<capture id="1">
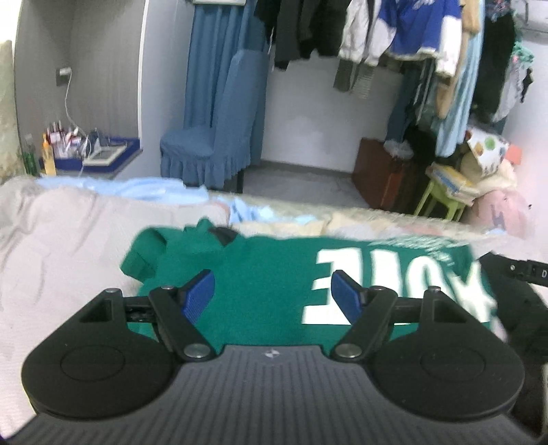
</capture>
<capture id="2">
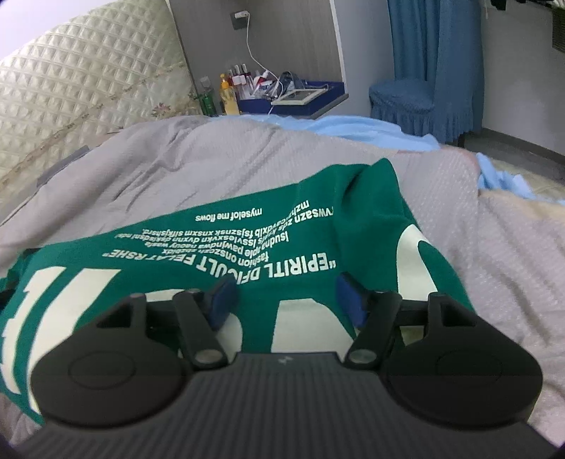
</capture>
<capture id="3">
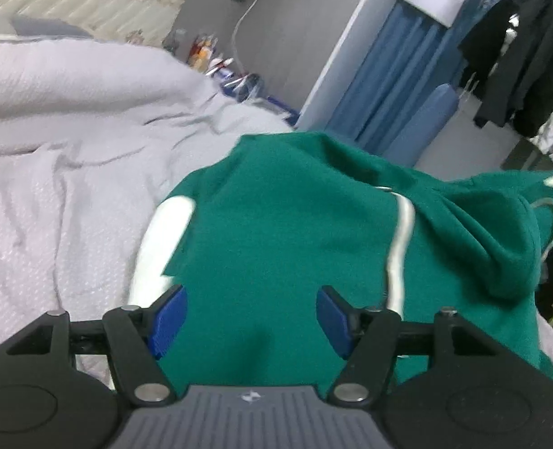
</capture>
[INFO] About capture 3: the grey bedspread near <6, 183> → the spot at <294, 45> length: 1.33 m
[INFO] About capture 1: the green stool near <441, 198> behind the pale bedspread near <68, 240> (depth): 0.98 m
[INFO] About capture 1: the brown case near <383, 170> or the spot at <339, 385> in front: the spot at <339, 385>
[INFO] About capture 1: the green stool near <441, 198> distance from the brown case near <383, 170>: 0.49 m
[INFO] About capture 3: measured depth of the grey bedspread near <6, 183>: 0.25 m
